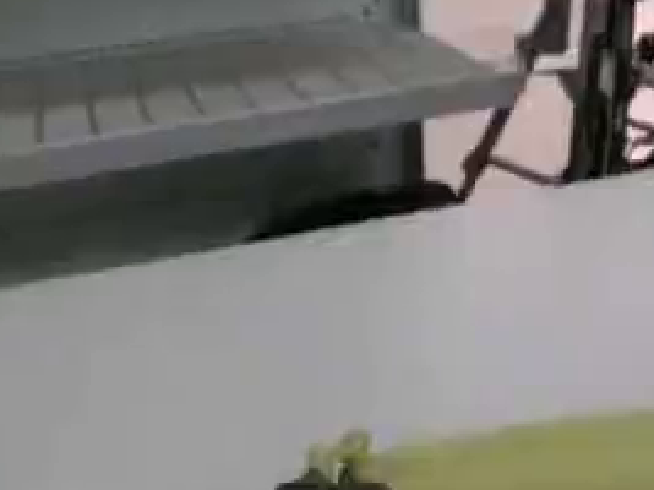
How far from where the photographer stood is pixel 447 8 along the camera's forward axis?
50.43 inches

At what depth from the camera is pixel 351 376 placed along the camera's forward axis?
324 millimetres

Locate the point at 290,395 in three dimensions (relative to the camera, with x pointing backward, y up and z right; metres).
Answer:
(-0.315, -0.059, -0.015)

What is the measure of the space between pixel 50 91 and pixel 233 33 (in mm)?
309

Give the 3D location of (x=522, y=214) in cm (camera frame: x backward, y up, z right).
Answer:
(-46.1, 1.6, 10.9)

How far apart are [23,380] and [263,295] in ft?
0.386

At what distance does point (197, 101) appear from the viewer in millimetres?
926

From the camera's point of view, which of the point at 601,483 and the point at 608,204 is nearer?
the point at 601,483

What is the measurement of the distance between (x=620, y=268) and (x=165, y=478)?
244 mm

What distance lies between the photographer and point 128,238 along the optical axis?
3.937 feet

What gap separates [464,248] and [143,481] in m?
0.219

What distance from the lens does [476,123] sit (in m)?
1.392

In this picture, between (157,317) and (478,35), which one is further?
(478,35)

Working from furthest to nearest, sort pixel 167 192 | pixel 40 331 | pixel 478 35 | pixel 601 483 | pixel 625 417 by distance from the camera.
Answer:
pixel 478 35 → pixel 167 192 → pixel 40 331 → pixel 625 417 → pixel 601 483

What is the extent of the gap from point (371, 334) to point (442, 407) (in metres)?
0.059

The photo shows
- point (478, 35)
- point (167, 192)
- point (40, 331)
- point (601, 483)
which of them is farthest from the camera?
point (478, 35)

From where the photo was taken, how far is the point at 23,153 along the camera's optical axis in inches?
31.73

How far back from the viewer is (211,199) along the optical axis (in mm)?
1225

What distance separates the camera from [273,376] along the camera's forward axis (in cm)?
32.6

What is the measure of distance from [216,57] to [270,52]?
0.235ft

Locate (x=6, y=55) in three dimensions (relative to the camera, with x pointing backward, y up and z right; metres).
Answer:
(-1.088, 0.256, -0.436)

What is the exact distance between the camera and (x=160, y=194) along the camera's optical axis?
1194 mm

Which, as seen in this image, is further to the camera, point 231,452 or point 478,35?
point 478,35
